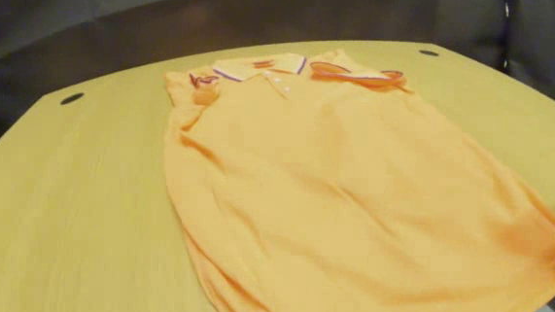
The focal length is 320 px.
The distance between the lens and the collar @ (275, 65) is 22.3 in.
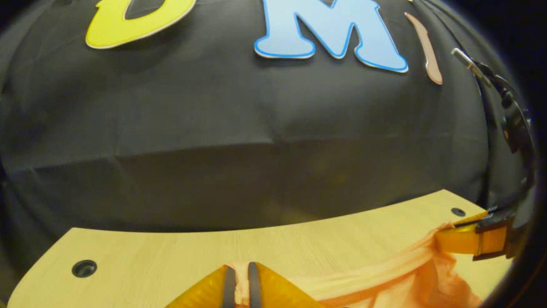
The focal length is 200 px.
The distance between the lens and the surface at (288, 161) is 14.5 in.
